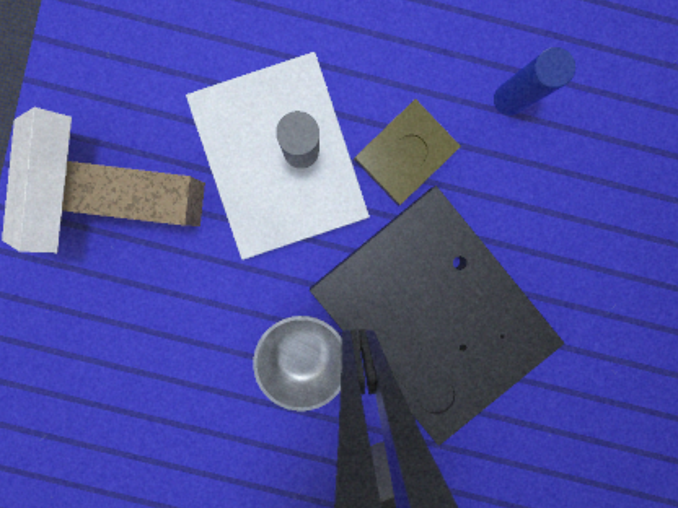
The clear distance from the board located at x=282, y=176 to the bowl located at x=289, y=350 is 0.061 meters.
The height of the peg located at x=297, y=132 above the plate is 0.058 meters.
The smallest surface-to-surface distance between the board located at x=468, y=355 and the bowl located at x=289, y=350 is 0.006 meters.
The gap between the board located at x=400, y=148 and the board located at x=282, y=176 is 0.005 meters.
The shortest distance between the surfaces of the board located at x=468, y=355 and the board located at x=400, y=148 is 0.006 meters.
